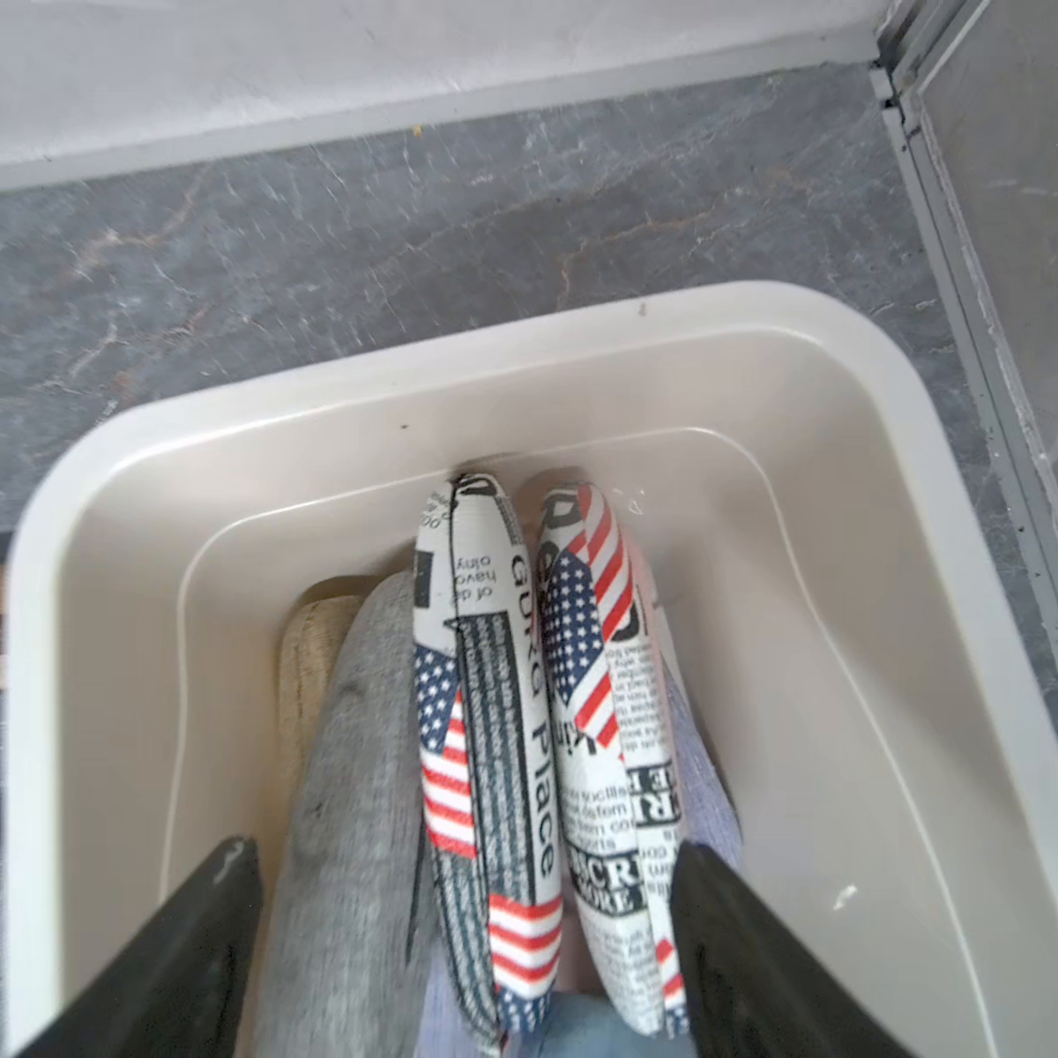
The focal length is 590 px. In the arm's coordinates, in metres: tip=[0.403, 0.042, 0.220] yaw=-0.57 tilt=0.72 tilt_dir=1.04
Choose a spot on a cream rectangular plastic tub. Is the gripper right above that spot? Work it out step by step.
Cream rectangular plastic tub: at (741, 406)
Going straight down, the gripper lands at: (484, 793)
Error right in the image ≈ 0.078 m
Error up in the image ≈ 0.103 m
Image right, in the arm's axes = (cos(yaw), sin(yaw)) = (cos(-0.57), sin(-0.57)) = (0.842, -0.540)
Image up, in the arm's axes = (-sin(yaw), cos(yaw)) = (0.540, 0.842)
Move = error right · image right + error up · image up = 0.078 · (0.842, -0.540) + 0.103 · (0.540, 0.842) = (0.121, 0.045) m
New position = tip + move = (0.403, 0.042) + (0.121, 0.045) = (0.524, 0.087) m
Distance to move = √(0.121² + 0.045²) = 0.129 m
Lined up (within 0.02 m)? 0.129 ≥ 0.02, so no
